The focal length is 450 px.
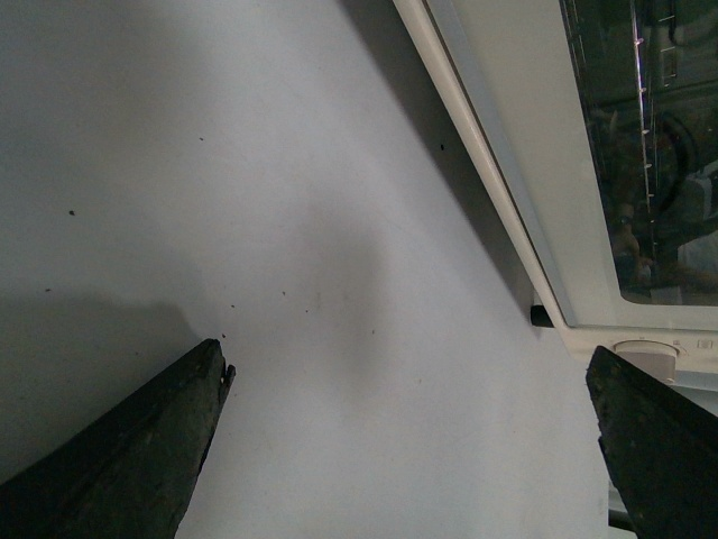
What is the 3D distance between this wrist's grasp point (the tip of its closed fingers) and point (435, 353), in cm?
10.8

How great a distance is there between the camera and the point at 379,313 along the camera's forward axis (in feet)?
0.54

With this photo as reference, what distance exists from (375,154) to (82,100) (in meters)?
0.10

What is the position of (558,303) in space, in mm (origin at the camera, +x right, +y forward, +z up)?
(122, 272, -17)

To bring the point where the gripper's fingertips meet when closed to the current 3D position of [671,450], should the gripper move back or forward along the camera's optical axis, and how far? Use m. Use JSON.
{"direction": "back", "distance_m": 0.027}

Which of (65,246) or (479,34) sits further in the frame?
(479,34)

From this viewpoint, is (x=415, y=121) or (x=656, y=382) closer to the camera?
(x=656, y=382)

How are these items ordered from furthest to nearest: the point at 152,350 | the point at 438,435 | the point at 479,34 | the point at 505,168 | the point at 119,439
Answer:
the point at 438,435
the point at 505,168
the point at 479,34
the point at 152,350
the point at 119,439

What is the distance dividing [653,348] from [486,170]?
18.8 cm

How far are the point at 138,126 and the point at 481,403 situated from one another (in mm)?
228

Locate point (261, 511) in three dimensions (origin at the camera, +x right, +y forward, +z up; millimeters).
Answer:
(-25, 115, -61)

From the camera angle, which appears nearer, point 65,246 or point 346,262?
point 65,246

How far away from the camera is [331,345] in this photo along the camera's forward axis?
141 millimetres

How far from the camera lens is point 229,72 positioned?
10.9 cm

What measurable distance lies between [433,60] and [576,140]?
0.195ft

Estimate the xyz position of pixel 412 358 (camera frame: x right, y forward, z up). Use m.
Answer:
(0.022, 0.187, -0.034)

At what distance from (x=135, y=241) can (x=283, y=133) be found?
0.05m

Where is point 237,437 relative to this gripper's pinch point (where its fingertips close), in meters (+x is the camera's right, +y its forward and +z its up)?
(-0.040, 0.007, -0.021)

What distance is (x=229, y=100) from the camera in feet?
0.36

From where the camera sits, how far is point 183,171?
98mm

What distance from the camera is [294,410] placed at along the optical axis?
126 mm

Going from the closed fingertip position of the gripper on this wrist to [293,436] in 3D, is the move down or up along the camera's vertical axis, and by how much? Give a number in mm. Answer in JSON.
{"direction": "down", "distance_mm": 27}

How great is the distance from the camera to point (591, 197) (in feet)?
0.59

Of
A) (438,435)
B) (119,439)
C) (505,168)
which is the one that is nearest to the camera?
(119,439)

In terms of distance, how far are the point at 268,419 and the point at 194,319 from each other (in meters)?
0.04

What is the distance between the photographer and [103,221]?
0.08 m

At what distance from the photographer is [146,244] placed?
3.58 inches
